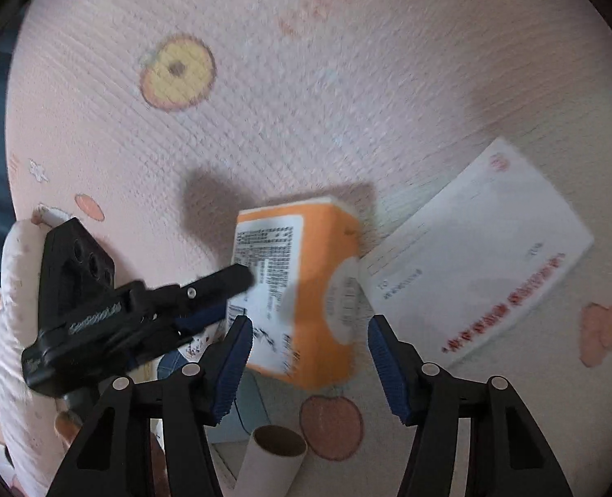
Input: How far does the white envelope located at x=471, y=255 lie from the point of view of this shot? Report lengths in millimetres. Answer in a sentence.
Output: Relative to the camera, the white envelope located at x=471, y=255 sits at a depth of 130 millimetres.
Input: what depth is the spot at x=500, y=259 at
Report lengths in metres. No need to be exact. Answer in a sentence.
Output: From where the picture was taken, the spot at x=500, y=259 is about 0.12 metres away.
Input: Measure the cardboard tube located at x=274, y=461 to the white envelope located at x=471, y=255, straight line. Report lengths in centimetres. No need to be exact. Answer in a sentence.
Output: As the crow flies, the cardboard tube located at x=274, y=461 to the white envelope located at x=471, y=255 is 20 centimetres.
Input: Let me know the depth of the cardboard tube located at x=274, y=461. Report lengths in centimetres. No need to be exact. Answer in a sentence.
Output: In this image, the depth of the cardboard tube located at x=274, y=461 is roughly 14 centimetres.
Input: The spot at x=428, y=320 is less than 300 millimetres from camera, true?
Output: Yes.
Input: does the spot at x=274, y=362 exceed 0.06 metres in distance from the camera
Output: Yes.
